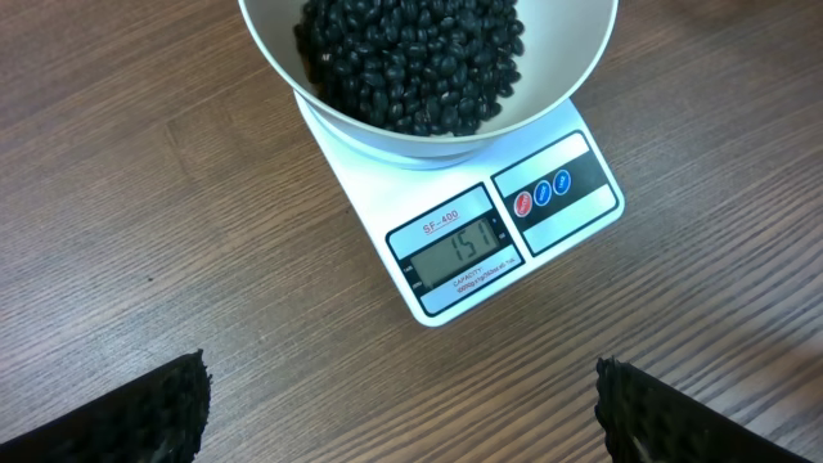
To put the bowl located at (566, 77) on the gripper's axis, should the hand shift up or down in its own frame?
Go up.
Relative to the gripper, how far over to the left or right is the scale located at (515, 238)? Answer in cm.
I'd say 6.1 centimetres to the right.
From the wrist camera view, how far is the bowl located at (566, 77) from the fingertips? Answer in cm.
About 16.0 centimetres.
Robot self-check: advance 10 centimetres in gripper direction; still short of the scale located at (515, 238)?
yep
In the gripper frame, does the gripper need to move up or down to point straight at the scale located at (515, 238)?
It's down in the gripper's frame.
